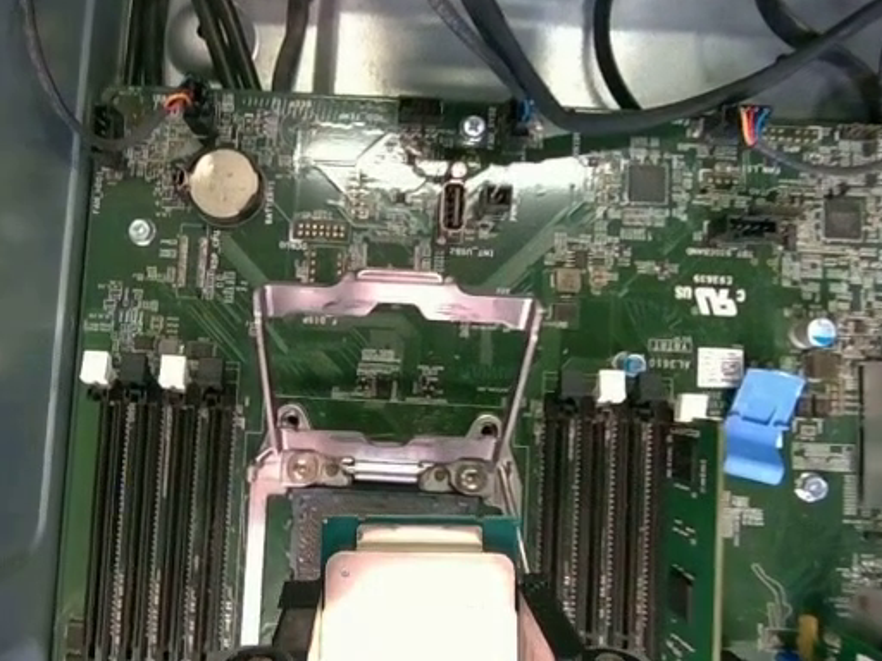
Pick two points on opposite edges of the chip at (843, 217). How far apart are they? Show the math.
True size ≈ 1.3 cm
Edges: (843, 197), (843, 240)
Size in pixels = 240 - 197 = 43 px
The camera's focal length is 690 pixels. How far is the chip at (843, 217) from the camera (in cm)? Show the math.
Depth = focal length × true size / size in pixels = 690 × 1.3 / 43 = 20.9 cm
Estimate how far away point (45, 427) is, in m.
0.18
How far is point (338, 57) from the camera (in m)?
0.22
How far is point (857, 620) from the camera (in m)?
0.17
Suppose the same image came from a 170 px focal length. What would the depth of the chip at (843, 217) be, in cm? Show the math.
Depth = focal length × true size / size in pixels = 170 × 1.3 / 43 = 5.1 cm
